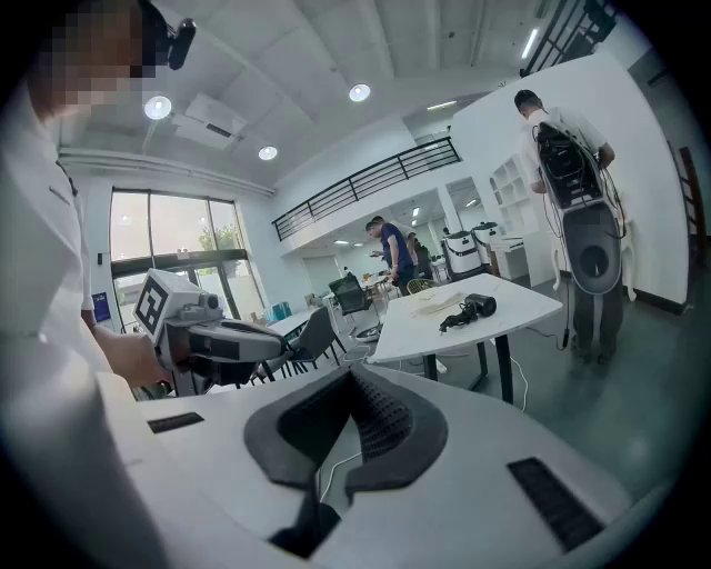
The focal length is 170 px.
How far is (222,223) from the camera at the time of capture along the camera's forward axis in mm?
4047

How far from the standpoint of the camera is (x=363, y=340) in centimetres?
237.7

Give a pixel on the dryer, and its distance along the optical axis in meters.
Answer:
[470,310], 0.553 meters

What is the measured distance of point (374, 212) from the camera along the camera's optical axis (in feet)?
15.130

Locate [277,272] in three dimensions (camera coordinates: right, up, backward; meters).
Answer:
(-2.521, 0.287, -5.282)

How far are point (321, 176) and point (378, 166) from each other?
181.9cm

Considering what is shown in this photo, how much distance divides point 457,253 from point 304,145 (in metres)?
5.367

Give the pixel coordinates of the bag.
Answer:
[439,300]

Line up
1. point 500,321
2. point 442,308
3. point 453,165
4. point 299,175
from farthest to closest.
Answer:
point 299,175 → point 453,165 → point 442,308 → point 500,321

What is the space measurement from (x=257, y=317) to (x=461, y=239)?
5514mm

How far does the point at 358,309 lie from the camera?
2.692m

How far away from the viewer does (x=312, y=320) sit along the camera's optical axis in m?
1.424

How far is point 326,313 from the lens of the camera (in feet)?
5.394

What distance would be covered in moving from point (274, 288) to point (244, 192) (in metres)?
3.343

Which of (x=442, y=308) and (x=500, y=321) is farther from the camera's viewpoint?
(x=442, y=308)

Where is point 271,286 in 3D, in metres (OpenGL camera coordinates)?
(-2.553, -0.147, -4.951)

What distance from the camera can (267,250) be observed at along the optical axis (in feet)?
16.755

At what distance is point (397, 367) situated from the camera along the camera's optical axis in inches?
62.88

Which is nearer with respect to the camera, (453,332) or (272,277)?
(453,332)
